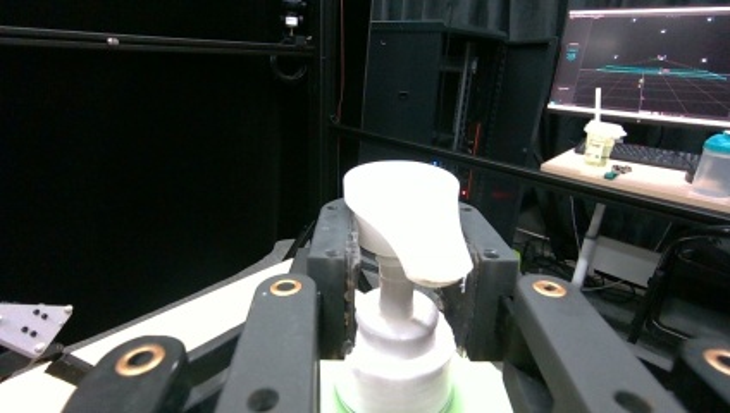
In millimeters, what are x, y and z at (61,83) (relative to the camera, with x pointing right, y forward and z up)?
(-782, 956, 316)

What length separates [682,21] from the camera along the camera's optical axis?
1.16 metres

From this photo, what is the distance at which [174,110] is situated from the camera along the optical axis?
118.6 centimetres

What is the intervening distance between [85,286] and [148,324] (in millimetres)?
781

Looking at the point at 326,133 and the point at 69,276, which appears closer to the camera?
the point at 69,276

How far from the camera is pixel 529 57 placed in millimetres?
1509

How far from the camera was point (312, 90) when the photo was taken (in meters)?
1.46

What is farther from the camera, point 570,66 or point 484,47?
point 484,47

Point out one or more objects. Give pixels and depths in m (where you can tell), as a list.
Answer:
- monitor [646, 59]: 1.228 m
- bottle [400, 258]

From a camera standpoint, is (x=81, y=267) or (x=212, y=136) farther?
(x=212, y=136)

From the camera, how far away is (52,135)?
977 millimetres

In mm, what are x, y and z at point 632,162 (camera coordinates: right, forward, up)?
(878, 1215, 143)

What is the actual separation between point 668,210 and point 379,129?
109.7 centimetres

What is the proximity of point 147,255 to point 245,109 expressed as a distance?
61.6cm

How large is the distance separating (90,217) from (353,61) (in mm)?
1095

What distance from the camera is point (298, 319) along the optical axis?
2.42 inches

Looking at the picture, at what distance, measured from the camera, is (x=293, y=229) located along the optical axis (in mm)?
1764

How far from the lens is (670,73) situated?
1201mm
